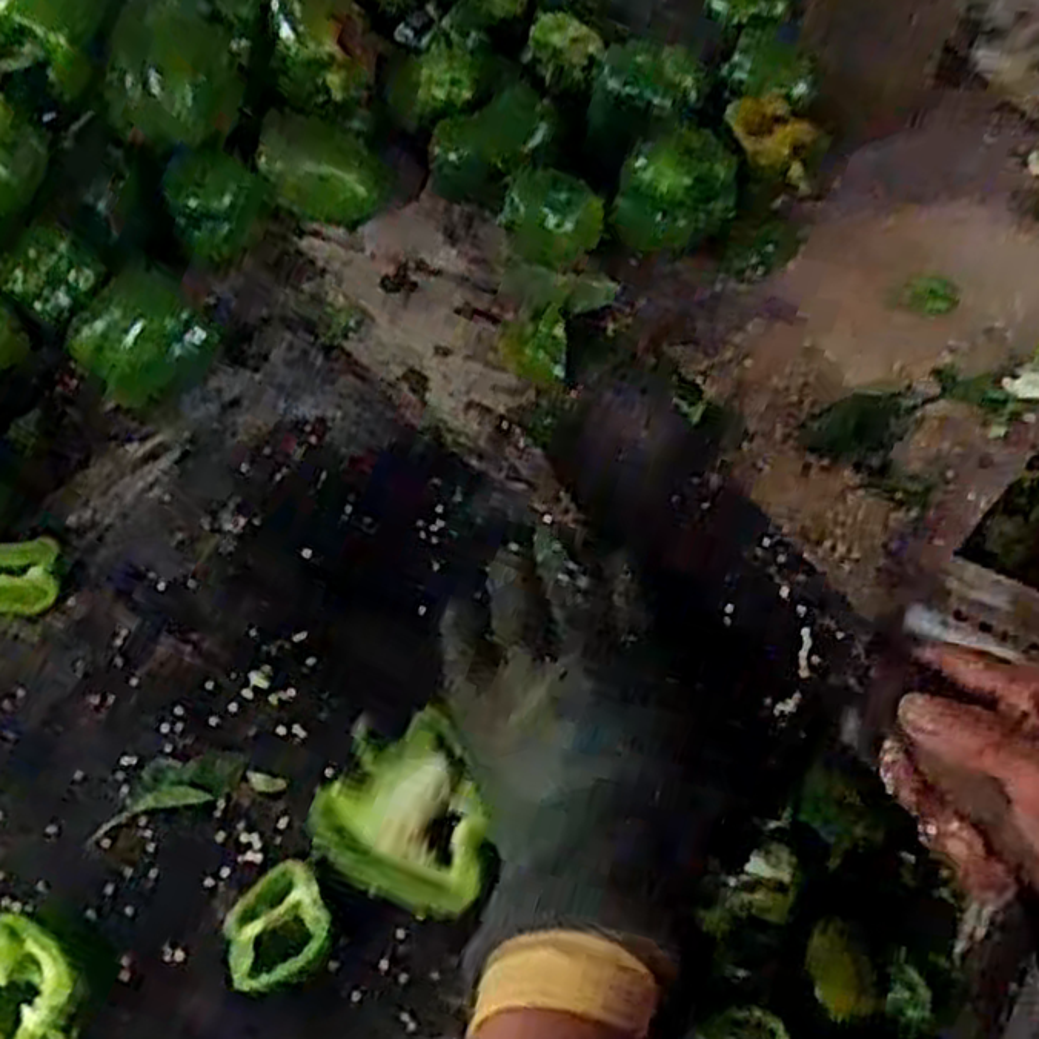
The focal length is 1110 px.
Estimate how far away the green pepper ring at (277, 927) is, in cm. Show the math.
Endpoints: (277, 864), (276, 989)
True size ≈ 5.2 cm
Size in the image = √((277 - 276)² + (989 - 864)²) = 125 px
Distance from the camera = focal length × true size / size in the image = 1110 × 5.2 / 125 = 46.2 cm
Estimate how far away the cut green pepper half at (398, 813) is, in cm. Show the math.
Endpoints: (424, 707), (424, 918)
True size ≈ 9.0 cm
Size in the image = 918 - 707 = 211 px
Distance from the camera = focal length × true size / size in the image = 1110 × 9.0 / 211 = 47.3 cm
